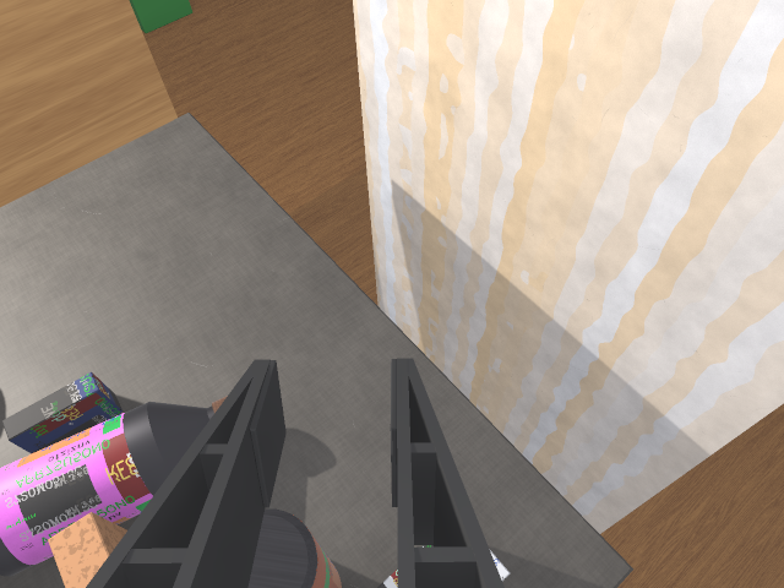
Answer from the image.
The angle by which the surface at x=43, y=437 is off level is 90 deg.
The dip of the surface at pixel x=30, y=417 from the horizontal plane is 0 deg.
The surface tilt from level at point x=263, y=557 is 0 deg.
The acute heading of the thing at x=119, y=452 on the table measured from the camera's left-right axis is 27 deg.
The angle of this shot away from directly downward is 33 deg.
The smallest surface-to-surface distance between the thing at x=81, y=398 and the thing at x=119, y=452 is 0.7 inches.
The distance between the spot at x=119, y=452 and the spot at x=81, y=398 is 2.9 inches.
